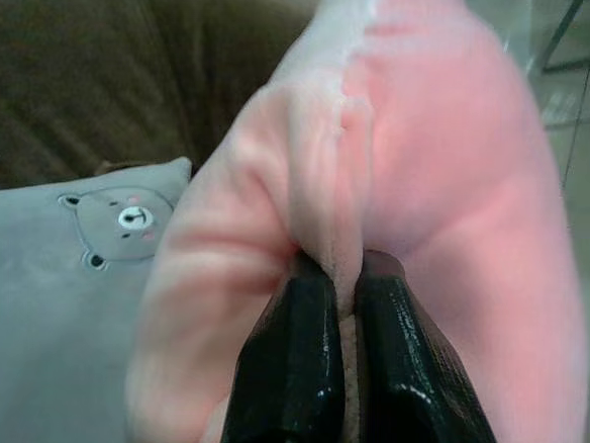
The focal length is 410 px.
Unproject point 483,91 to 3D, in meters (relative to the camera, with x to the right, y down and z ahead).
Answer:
(0.057, -0.039, 0.124)

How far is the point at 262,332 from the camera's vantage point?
6.8cm

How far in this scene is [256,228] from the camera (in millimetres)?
105

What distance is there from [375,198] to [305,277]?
29 mm

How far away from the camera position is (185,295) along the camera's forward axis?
0.110 m

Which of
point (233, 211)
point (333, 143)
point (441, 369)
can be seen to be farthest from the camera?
point (233, 211)

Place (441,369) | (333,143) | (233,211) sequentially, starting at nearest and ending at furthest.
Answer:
(441,369)
(333,143)
(233,211)

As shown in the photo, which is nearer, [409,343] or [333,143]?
[409,343]

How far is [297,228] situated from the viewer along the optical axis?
92mm

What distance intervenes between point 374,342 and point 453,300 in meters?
0.047

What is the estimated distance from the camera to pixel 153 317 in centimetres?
11.4

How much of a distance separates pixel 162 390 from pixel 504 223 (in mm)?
102

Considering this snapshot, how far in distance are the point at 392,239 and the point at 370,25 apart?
72 mm

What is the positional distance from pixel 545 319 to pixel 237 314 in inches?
3.10

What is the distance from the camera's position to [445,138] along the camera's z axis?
0.372 ft

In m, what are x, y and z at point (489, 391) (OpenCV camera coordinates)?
(0.045, 0.040, 0.095)

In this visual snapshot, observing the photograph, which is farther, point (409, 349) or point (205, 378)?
point (205, 378)

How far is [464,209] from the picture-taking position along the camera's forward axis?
0.368 ft

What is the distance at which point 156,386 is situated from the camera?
0.105 metres

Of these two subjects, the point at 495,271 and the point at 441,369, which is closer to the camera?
the point at 441,369

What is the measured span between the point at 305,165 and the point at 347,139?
0.42 inches

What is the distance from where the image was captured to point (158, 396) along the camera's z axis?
0.103m

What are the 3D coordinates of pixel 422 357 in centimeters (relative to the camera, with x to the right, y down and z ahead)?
(1.9, 2.1, 6.2)
